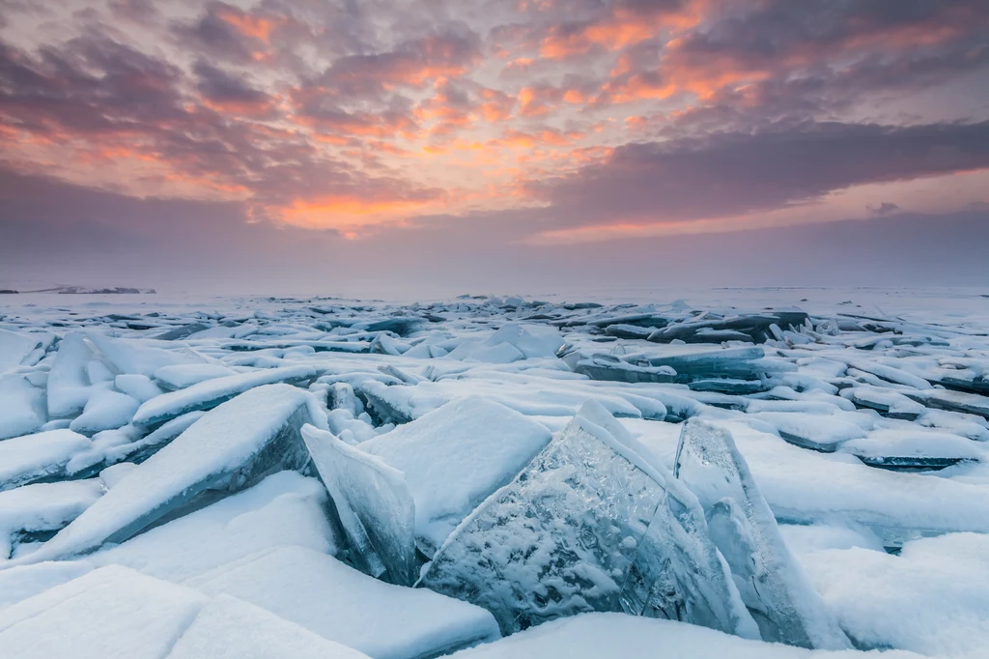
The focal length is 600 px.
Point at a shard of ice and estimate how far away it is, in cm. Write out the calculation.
Pixel: (587, 542)
Edges: (457, 530), (718, 554)
Span in the image = sqrt((718 - 457)**2 + (554 - 530)**2) = 262 px
Actual span ~ 60.0 cm
Depth = focal length * actual span / span in the image = 600 * 60.0 / 262 = 137.4 cm
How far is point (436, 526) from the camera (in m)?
1.546
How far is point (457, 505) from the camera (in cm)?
158.4
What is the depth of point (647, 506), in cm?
131.1
